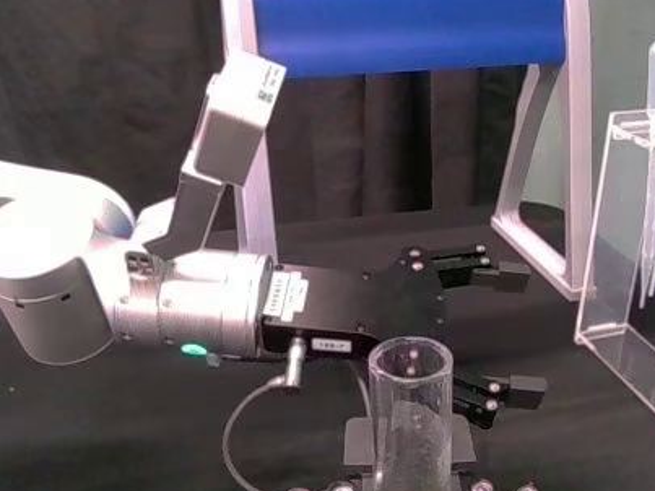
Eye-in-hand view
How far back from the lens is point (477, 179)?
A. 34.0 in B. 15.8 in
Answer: A. 34.0 in
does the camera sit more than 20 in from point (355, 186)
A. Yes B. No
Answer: A. Yes
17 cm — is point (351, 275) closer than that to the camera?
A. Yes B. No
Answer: B. No
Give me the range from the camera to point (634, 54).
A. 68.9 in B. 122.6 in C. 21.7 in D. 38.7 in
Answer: D. 38.7 in
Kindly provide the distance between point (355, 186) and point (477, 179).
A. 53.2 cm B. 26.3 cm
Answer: B. 26.3 cm
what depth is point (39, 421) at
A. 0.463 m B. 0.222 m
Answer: A. 0.463 m
